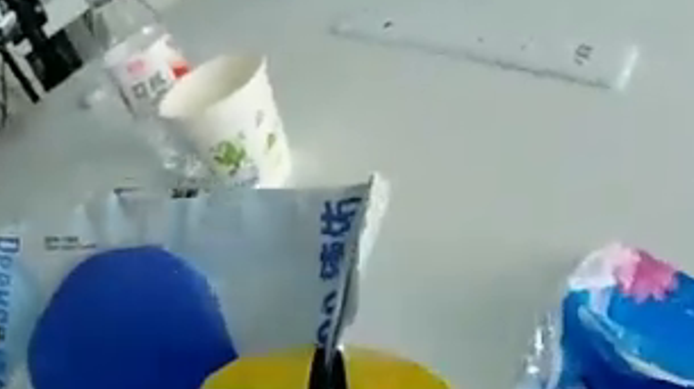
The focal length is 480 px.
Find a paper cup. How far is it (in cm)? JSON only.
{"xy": [219, 108], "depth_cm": 27.9}
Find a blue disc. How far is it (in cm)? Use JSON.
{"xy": [128, 340], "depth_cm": 15.3}
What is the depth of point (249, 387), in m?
0.087
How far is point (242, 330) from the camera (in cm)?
14.0
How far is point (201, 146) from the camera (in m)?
0.301
